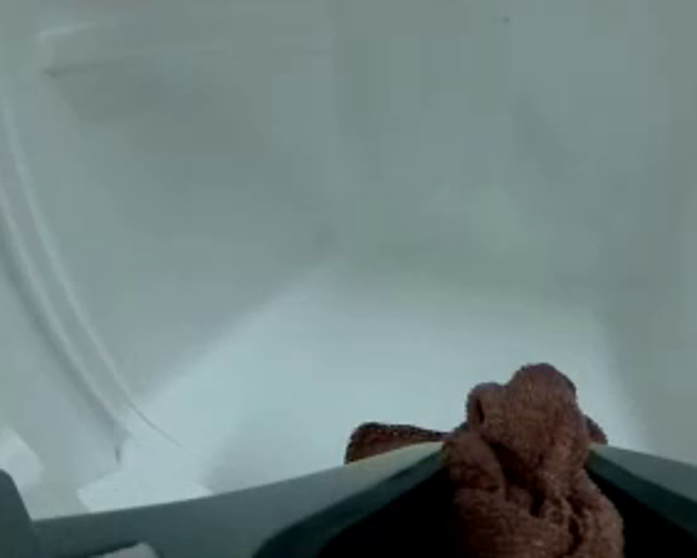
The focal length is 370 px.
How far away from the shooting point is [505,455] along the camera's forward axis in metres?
0.08

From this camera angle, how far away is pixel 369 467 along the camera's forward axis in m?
0.09

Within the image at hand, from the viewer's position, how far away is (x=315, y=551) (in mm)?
61

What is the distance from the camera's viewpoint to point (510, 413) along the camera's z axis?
0.285ft

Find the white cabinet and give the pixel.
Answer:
[510, 60]

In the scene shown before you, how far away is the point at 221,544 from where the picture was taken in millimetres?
63

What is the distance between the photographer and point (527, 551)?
6.3cm
